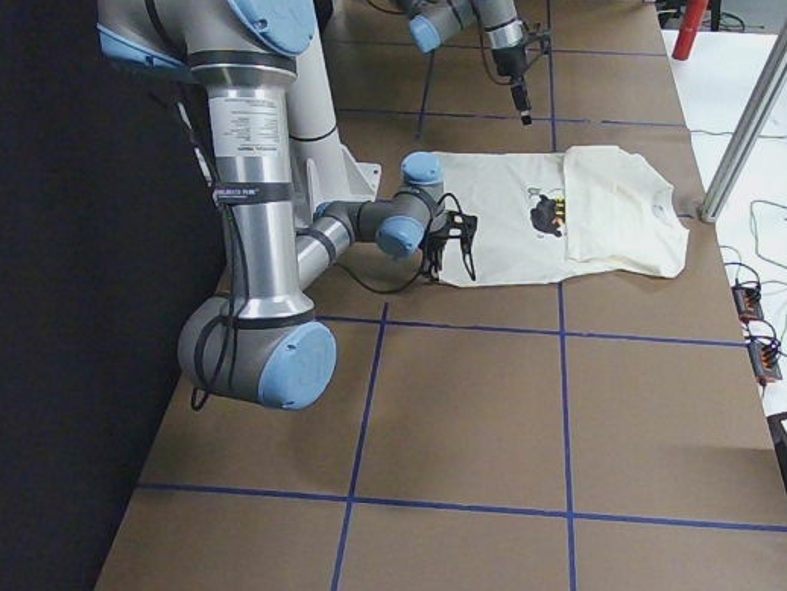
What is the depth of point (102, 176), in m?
0.94
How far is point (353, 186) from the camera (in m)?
1.45
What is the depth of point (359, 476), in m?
1.05
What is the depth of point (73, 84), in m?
0.85
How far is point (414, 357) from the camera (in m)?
1.20
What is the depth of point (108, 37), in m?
0.64
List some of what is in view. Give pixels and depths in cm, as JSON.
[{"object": "far small orange electronics box", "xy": [746, 298], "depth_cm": 138.2}, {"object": "red cylinder bottle", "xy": [698, 8], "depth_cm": 195.1}]
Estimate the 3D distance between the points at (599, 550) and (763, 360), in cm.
63.3
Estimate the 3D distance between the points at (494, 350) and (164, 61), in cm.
78.2
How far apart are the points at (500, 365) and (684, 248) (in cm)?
57.4
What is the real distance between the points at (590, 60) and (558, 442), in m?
1.42
